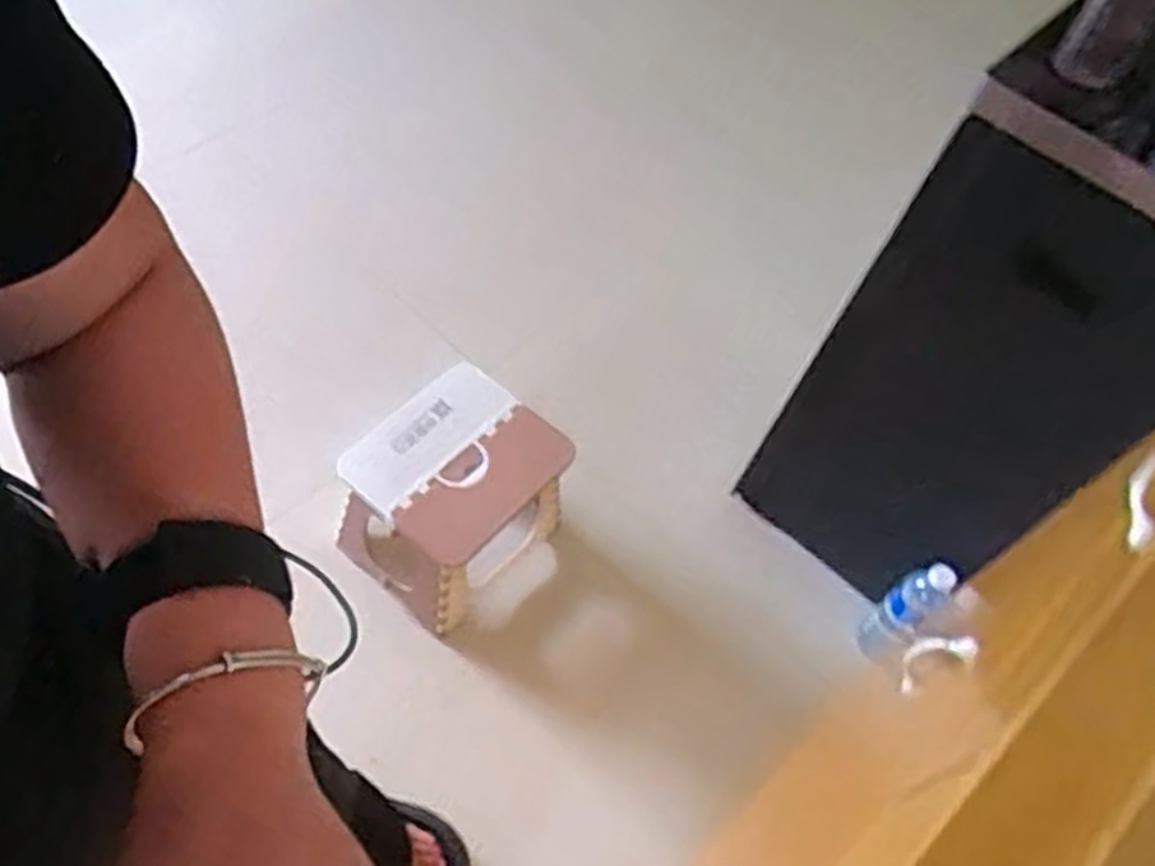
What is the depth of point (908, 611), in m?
1.344
